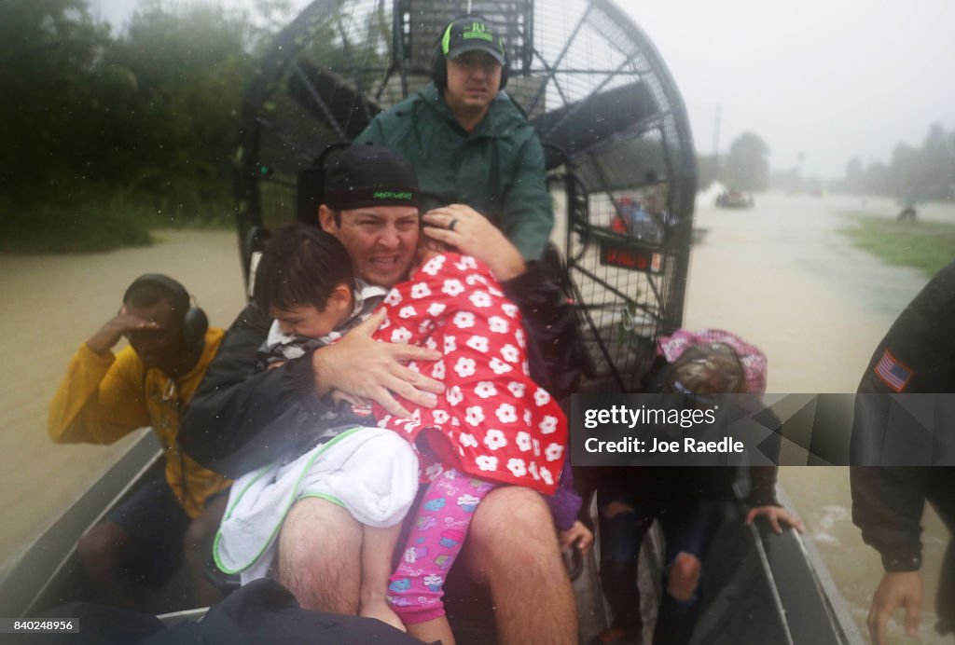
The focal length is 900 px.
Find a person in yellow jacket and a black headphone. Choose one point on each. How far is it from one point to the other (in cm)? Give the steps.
Person in yellow jacket: at (128, 408), depth ≈ 214.4 cm
Black headphone: at (179, 305), depth ≈ 197.6 cm
Gap in the image plane ≈ 30.0 cm
Depth gap = 214.4 - 197.6 = 16.8 cm
Straight-line distance = √(gap in the image plane² + depth gap²) = √(30.0² + 16.8²) = 34.4 cm
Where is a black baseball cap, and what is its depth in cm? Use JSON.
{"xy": [369, 179], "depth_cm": 177.8}
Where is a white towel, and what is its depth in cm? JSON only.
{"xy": [324, 475], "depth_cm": 175.0}
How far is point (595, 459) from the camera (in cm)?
194.3
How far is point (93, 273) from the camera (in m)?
1.92
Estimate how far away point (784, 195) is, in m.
1.97
